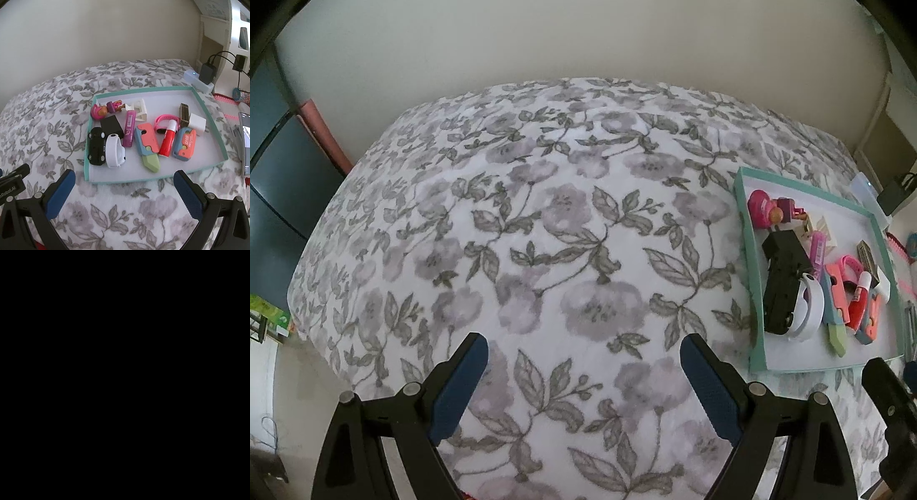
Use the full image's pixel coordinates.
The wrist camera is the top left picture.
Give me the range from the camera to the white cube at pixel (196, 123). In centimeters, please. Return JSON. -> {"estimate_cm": 22.1}
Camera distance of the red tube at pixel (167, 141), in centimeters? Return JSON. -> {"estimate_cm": 20.6}
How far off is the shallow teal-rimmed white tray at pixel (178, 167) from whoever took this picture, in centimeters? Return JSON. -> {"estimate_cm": 20.0}
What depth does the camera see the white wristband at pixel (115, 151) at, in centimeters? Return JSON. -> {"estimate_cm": 19.1}
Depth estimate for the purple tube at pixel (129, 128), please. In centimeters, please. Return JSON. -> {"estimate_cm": 24.0}
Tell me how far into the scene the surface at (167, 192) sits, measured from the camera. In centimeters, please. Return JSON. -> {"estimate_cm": 17.7}
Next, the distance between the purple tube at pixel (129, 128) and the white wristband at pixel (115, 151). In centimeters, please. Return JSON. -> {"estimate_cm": 6.6}
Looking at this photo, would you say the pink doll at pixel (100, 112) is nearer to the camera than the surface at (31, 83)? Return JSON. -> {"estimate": true}
